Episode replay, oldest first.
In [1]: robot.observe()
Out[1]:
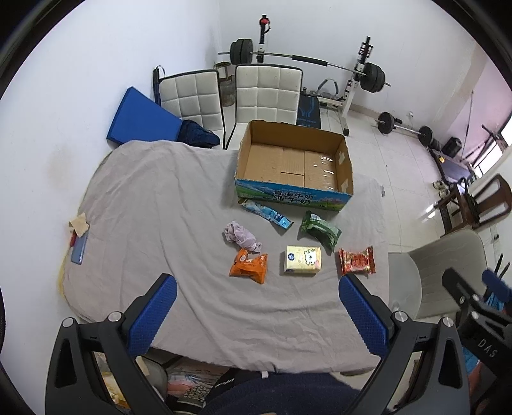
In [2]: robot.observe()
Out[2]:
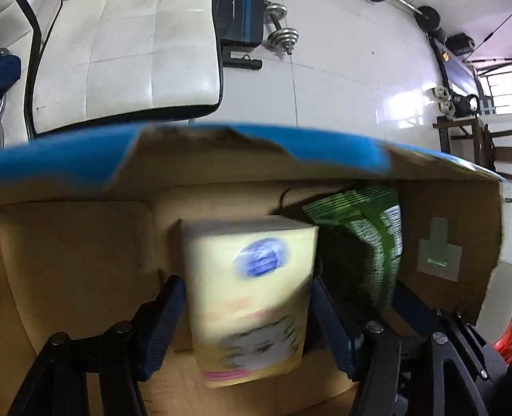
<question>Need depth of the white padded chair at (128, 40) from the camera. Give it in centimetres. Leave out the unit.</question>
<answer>35.8</answer>
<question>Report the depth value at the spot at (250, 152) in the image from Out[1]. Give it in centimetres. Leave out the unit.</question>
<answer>65.5</answer>
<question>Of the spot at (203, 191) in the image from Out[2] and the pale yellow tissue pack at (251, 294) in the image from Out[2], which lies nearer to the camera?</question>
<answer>pale yellow tissue pack at (251, 294) in the image from Out[2]</answer>
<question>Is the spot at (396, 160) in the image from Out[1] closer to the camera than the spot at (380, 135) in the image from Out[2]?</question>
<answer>No.</answer>
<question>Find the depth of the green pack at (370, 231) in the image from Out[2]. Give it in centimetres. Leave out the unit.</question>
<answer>12.9</answer>
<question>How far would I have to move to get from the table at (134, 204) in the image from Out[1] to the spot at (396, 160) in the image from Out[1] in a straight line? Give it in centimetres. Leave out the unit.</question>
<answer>234.5</answer>
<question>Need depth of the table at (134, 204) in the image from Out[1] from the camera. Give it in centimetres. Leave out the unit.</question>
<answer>57.7</answer>
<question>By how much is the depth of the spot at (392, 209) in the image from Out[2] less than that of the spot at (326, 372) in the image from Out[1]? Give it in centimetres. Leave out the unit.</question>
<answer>25.7</answer>
